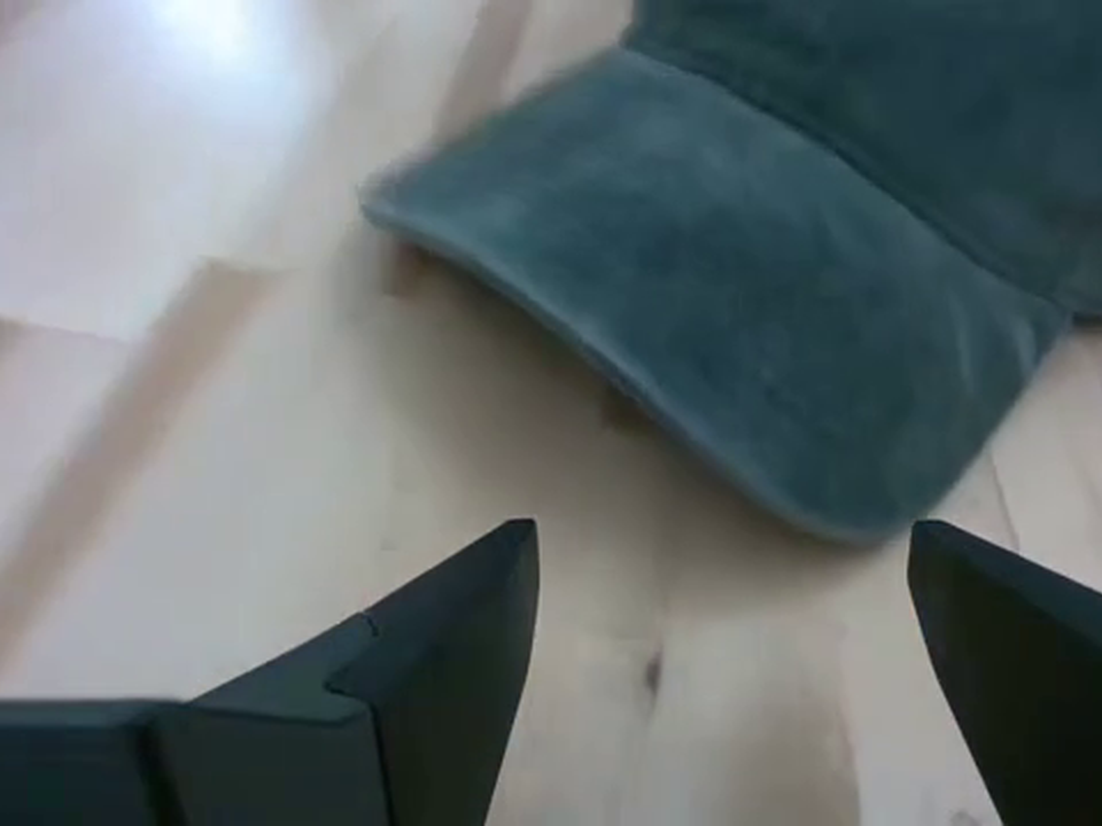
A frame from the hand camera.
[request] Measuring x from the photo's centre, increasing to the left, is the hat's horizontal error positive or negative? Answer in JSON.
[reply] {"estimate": "negative"}
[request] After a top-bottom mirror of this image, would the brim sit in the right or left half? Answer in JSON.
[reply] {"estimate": "right"}
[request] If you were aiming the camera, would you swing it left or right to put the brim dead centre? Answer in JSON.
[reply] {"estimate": "right"}
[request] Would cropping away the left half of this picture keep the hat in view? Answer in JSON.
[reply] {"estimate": "yes"}
